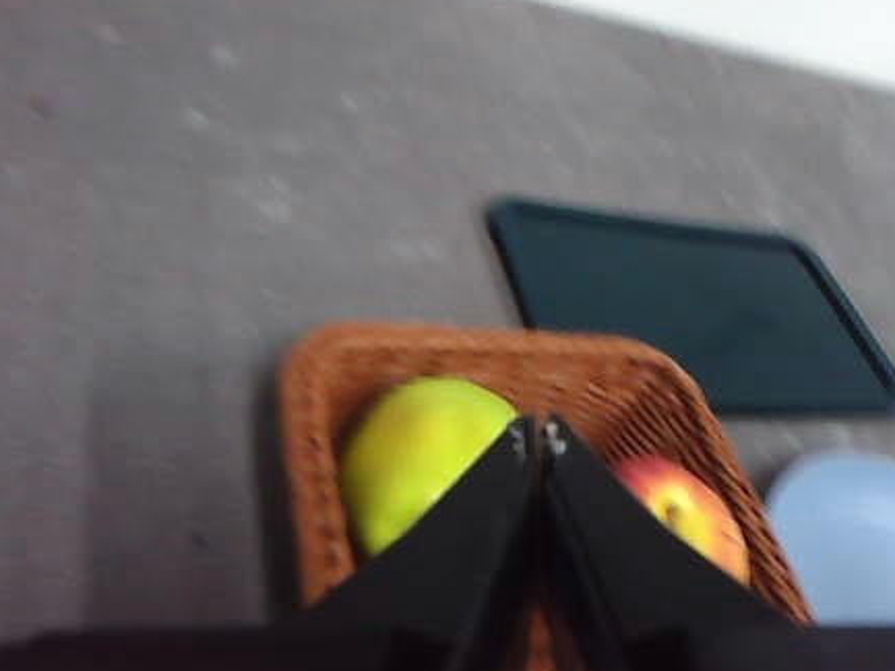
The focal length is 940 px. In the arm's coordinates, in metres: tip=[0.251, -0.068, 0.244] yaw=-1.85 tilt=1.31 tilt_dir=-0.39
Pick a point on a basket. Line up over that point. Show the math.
Basket: at (637, 372)
Where the gripper would land: below the picture
Gap right in the picture ≈ 0.122 m
Gap up in the picture ≈ 0.230 m
Picture right, in the arm's axes = (cos(yaw), sin(yaw)) = (cos(-1.85), sin(-1.85)) = (-0.276, -0.961)
Picture up, in the arm's axes = (-sin(yaw), cos(yaw)) = (0.961, -0.276)
Move = gap right × picture right + gap up × picture up = 0.122 × (-0.276, -0.961) + 0.230 × (0.961, -0.276) = (0.187, -0.181) m
Target = tip + move = (0.251, -0.068) + (0.187, -0.181) = (0.438, -0.249) m
Length of the move = √(0.187² + (-0.181)²) = 0.260 m
Already lined up (within 0.02 m)? 0.260 ≥ 0.02, so no
